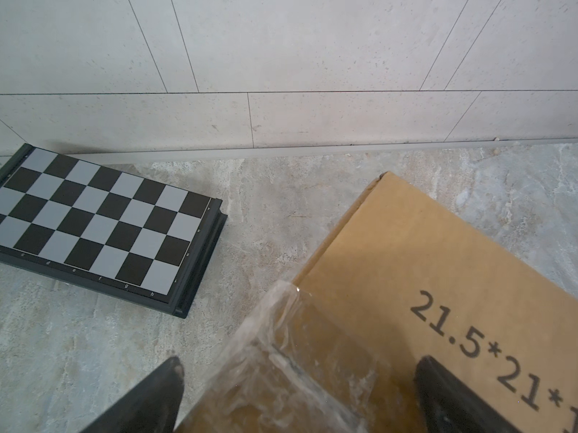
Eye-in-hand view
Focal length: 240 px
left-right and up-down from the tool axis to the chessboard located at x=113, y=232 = 19.5 centimetres left, 2.9 centimetres down
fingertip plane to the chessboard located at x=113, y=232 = 17.2 centimetres
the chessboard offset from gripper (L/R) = 19.5 centimetres left
